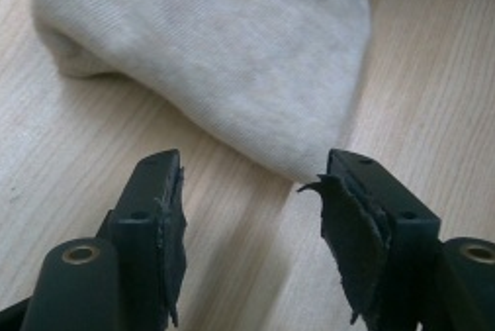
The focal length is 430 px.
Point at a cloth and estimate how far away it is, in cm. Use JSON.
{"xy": [235, 30], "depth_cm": 11.9}
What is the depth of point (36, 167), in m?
0.119
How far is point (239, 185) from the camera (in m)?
0.128
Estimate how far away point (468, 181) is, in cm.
14.1
